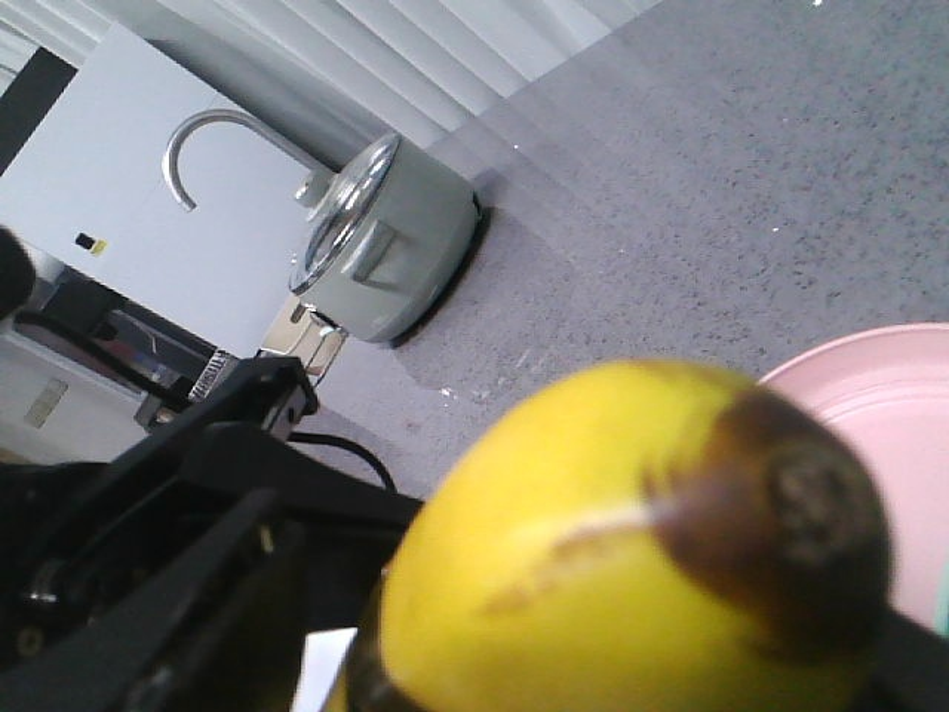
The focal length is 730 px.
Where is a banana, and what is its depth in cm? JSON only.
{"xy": [654, 542], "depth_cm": 6.1}
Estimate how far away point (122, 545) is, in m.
0.16
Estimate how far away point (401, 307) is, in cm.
86.7
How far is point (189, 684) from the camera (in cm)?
7.8
